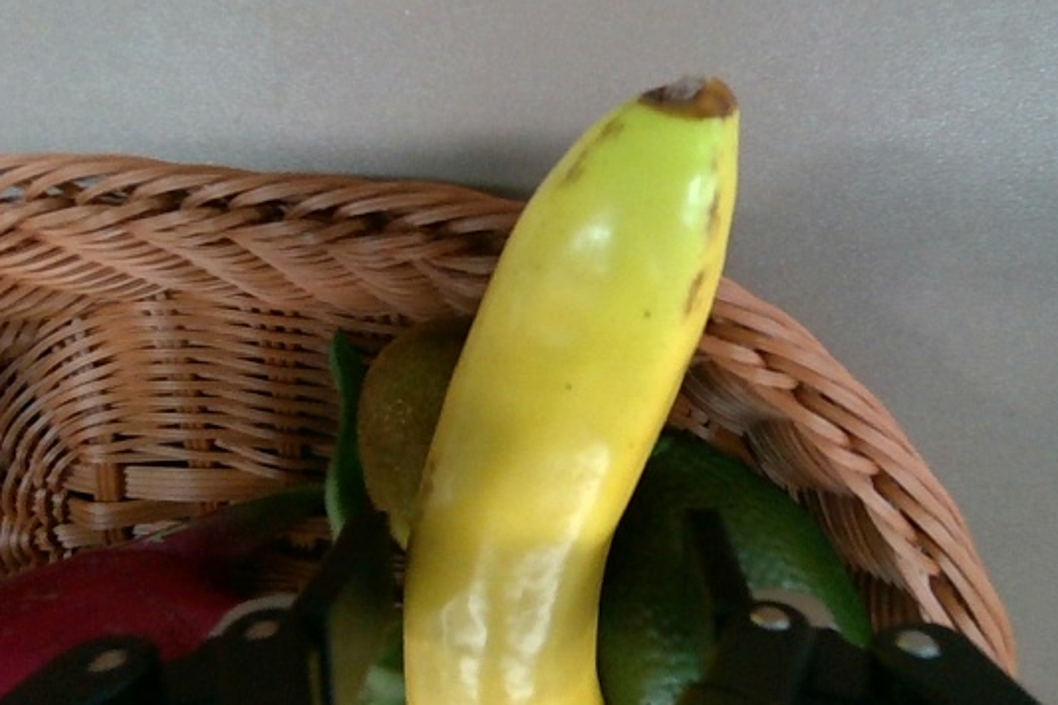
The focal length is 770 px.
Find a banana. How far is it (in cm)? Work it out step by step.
Pixel: (586, 330)
Edges: (451, 382), (660, 429)
Size in the image = √((660 - 451)² + (429 - 382)²) = 214 px
Physical size ≈ 3.9 cm
Distance from the camera = focal length × physical size / size in the image = 770 × 3.9 / 214 = 14.0 cm
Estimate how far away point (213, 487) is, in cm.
24.6
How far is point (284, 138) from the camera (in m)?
0.232
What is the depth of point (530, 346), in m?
0.131
